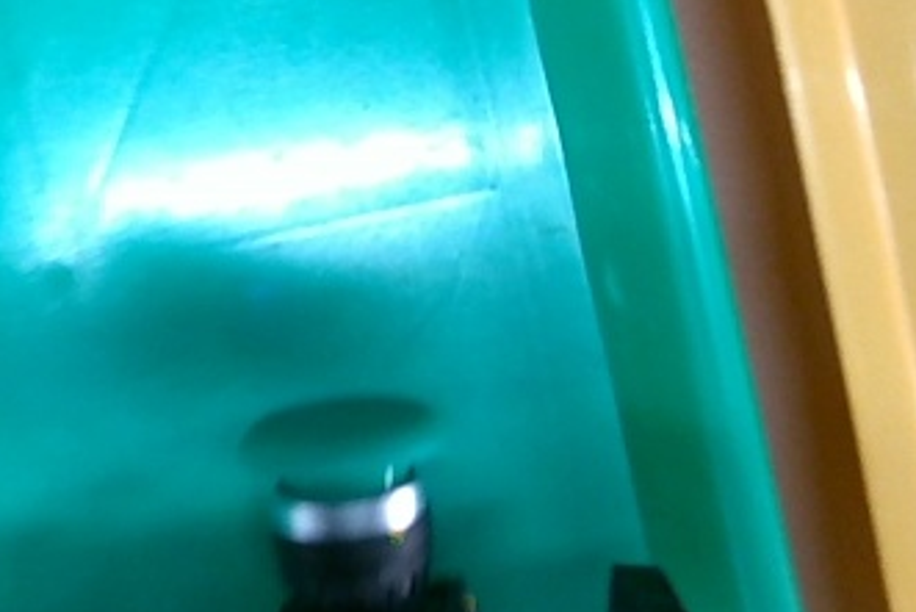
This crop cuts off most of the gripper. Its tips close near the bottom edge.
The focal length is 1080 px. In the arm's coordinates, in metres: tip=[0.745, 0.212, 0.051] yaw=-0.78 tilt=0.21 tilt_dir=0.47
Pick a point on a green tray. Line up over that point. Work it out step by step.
Green tray: pixel (78, 26)
Spot straight below the gripper: (305, 551)
Gap right in the picture ≈ -0.045 m
Gap up in the picture ≈ 0.101 m
Picture right, in the arm's axes = (cos(yaw), sin(yaw)) = (cos(-0.78), sin(-0.78)) = (0.711, -0.703)
Picture up, in the arm's axes = (-sin(yaw), cos(yaw)) = (0.703, 0.711)
Move = gap right × picture right + gap up × picture up = -0.045 × (0.711, -0.703) + 0.101 × (0.703, 0.711) = (0.039, 0.103) m
Target = tip + move = (0.745, 0.212) + (0.039, 0.103) = (0.784, 0.315) m
Length of the move = √(0.039² + 0.103²) = 0.110 m
Lined up before moving (within 0.02 m)? 0.110 ≥ 0.02, so no
